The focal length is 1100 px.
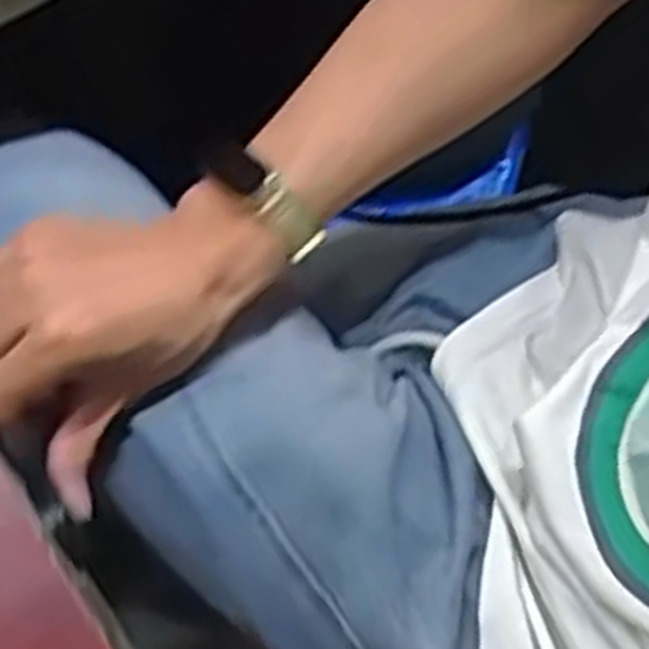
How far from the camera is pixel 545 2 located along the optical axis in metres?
0.49

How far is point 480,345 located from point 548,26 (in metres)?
0.16

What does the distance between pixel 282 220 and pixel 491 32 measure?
0.394ft

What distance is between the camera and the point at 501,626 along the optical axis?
0.49 m

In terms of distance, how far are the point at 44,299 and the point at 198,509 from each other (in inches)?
5.29

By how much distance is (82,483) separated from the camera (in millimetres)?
502

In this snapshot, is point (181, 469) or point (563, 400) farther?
point (181, 469)

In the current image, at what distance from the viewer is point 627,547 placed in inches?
18.04

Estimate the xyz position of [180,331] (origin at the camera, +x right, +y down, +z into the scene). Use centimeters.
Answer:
(-6.5, 0.3, 49.0)

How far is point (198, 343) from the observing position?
50.3 centimetres

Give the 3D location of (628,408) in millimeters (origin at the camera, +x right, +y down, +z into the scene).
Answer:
(127, 36, 469)

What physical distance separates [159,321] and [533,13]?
20.8cm

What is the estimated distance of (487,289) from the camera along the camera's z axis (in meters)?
0.60

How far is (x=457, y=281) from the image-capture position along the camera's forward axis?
1.972 feet

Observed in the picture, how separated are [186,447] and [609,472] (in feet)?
0.63

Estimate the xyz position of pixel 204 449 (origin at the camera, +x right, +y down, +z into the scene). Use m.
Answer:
(-0.057, 0.059, 0.508)

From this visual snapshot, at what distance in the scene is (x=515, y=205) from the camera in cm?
65.1

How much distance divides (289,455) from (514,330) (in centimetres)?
15.6

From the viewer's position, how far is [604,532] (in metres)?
0.46
